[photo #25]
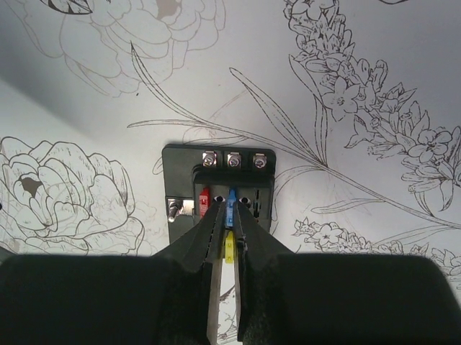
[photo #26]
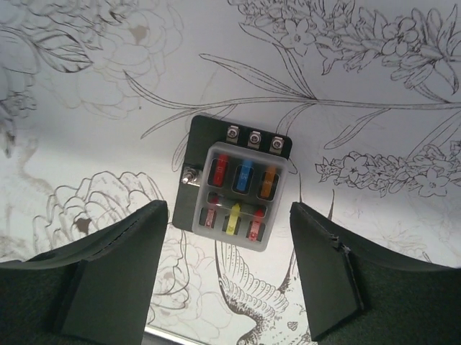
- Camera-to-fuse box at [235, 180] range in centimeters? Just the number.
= 18
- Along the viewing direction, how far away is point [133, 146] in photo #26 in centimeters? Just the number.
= 21
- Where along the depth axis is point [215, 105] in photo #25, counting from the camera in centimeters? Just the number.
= 17
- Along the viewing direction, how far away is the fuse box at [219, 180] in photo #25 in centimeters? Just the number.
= 17
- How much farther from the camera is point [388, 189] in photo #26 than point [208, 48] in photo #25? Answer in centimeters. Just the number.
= 4
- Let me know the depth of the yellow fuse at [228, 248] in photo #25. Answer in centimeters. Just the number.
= 17
